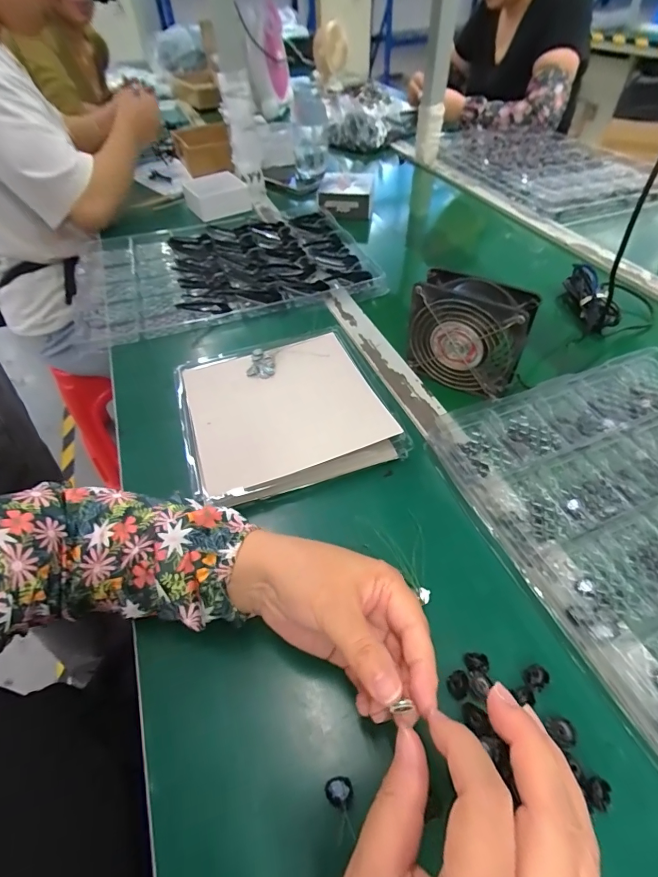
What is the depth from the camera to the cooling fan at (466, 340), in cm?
44.6
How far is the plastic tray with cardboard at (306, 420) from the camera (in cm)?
43.5
